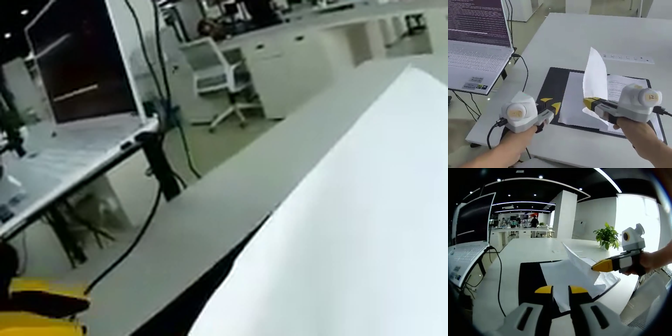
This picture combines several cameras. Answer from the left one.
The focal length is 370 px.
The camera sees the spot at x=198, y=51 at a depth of 3.21 meters.
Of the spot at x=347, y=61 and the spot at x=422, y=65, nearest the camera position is the spot at x=422, y=65.
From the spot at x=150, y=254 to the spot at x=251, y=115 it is 3.06 meters.
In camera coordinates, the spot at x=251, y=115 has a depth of 3.42 meters.
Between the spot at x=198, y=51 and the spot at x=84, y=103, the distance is 2.80 meters.
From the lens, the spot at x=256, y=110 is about 3.42 meters away.
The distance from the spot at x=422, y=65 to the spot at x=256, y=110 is 2.64 meters.
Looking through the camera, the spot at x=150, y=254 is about 0.44 meters away.
